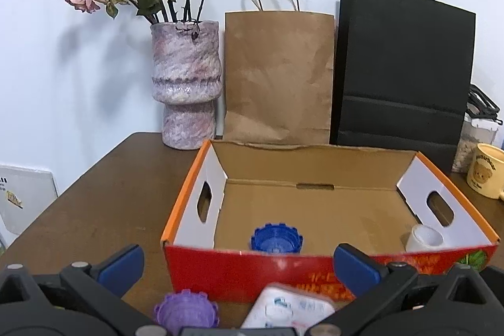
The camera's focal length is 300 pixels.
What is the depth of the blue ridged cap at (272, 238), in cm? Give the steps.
Real span ~ 5.7 cm
Opposite edges: (250, 238), (303, 238)
Span in pixels = 303 - 250 = 53 px
Distance from the camera = focal length * real span / span in pixels = 300 * 5.7 / 53 = 32.3 cm
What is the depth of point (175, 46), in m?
0.466
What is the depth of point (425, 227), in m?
0.313
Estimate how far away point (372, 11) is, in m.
0.409
